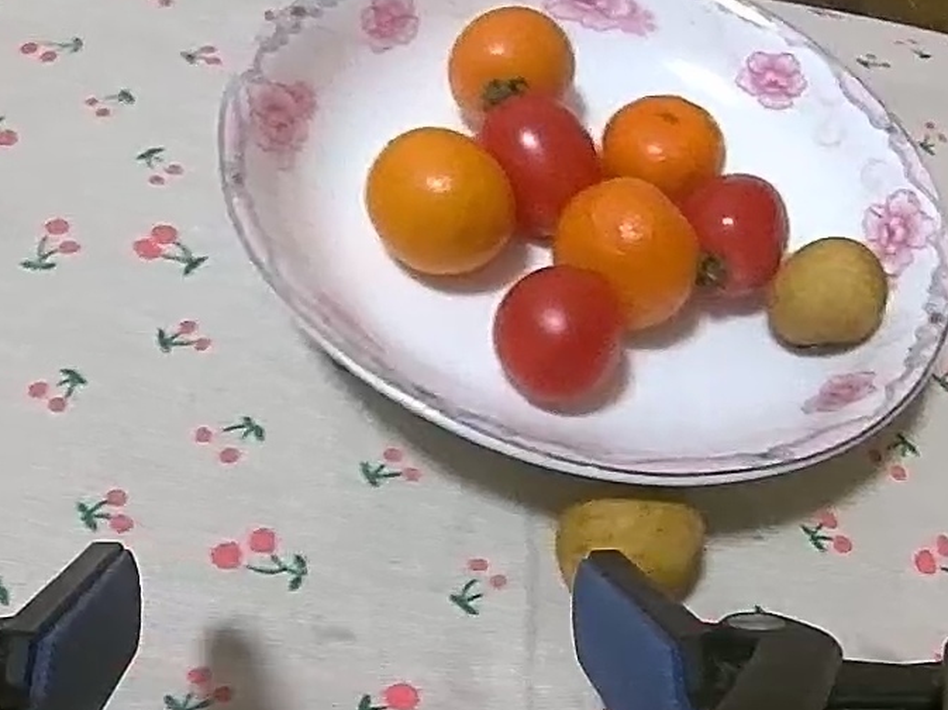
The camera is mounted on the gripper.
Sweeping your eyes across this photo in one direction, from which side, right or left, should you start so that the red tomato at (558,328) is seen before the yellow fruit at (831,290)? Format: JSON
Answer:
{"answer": "left"}
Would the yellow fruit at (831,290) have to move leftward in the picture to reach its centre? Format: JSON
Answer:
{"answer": "yes"}
